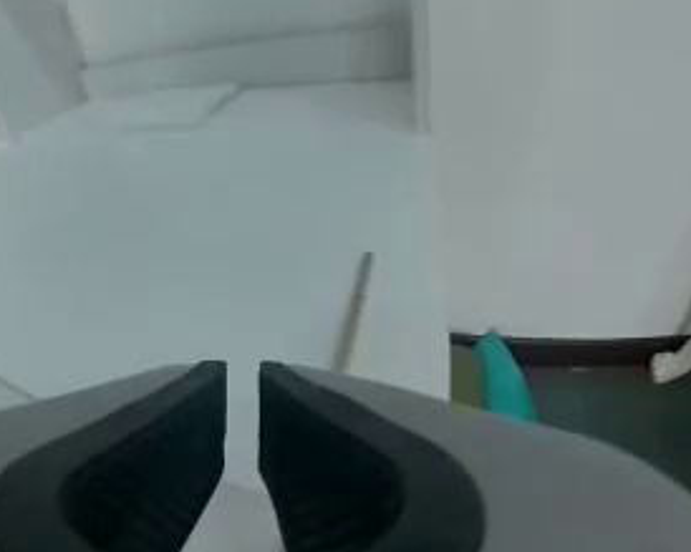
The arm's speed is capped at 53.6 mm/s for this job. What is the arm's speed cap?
53.6 mm/s
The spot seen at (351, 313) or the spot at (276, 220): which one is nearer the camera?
The spot seen at (351, 313)
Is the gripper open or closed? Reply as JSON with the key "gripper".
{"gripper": "open"}
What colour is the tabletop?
The tabletop is white.
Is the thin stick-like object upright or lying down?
Lying down
